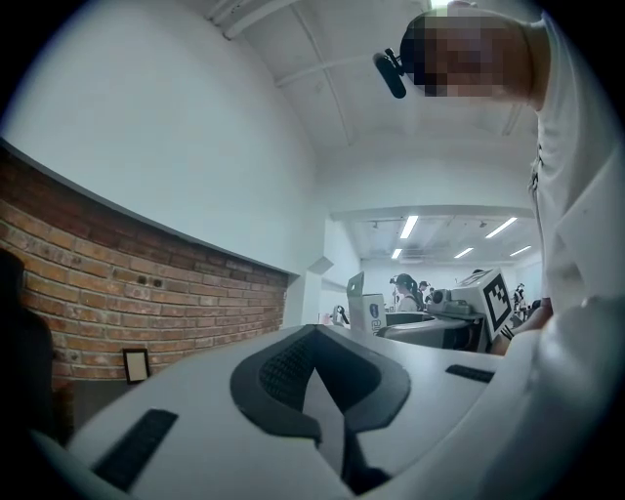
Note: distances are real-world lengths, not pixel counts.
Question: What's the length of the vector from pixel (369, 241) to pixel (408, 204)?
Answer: 11.1ft

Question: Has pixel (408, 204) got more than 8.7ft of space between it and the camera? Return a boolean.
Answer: false

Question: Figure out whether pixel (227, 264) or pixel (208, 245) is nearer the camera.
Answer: pixel (208, 245)

